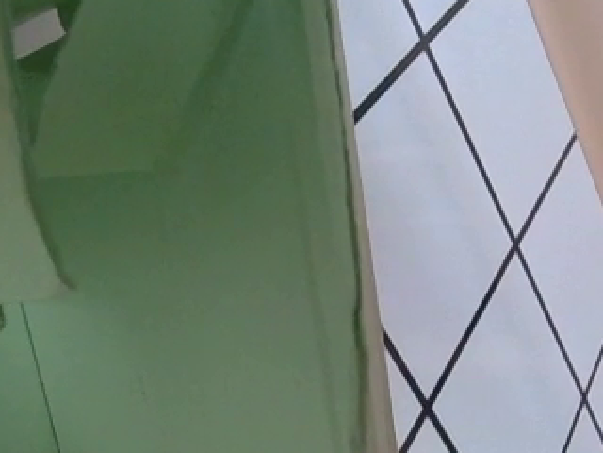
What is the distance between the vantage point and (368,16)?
10.75 inches

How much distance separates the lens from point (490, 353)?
1.006 feet

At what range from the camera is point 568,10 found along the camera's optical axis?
1.267 feet

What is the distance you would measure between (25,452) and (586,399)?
304 millimetres

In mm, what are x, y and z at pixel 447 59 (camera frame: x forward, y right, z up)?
(309, 60, 67)

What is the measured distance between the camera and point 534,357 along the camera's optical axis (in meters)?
0.332

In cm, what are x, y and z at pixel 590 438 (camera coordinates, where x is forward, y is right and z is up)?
(36.9, 15.1, -11.0)

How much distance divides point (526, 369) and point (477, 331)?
0.149 ft

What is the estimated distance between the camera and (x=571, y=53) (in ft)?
1.292

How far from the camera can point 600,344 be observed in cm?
38.9

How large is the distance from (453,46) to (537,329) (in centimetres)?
13.3

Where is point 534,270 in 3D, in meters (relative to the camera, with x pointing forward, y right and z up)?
(0.342, 0.109, -0.021)

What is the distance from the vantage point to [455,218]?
29.8 centimetres

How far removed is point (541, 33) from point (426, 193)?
146 mm

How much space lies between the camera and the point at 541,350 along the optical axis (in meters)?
0.339

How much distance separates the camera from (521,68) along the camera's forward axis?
355 mm
